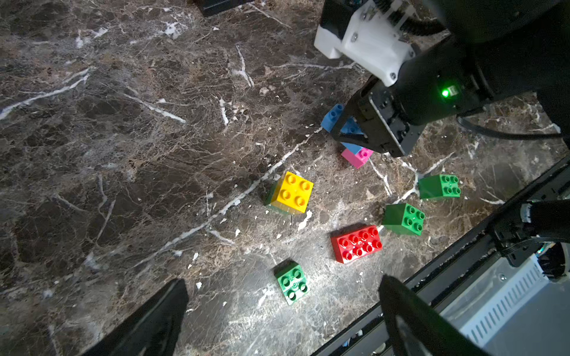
Query: Let me know the depth of the pink brick seen at (358, 156).
Result: It's roughly 288 mm from the lens.
Query: The surface at (66, 169) — depth?
Result: Roughly 230 mm from the viewpoint.
Query: how far away is the surface at (409, 266) from the camera in this shot
Result: It's about 298 mm away.
Query: what's the real distance the surface at (253, 225) to the pink brick seen at (358, 156)
Result: Around 173 mm, point to point.
